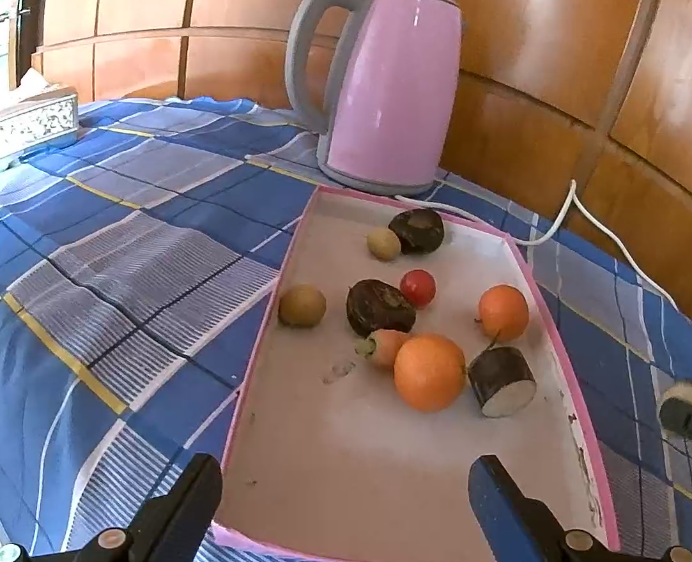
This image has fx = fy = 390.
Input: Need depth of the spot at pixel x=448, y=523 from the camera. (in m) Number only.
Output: 0.155
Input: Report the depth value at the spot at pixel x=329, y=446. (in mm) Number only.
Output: 179
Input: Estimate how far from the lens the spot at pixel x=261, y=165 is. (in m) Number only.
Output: 0.454
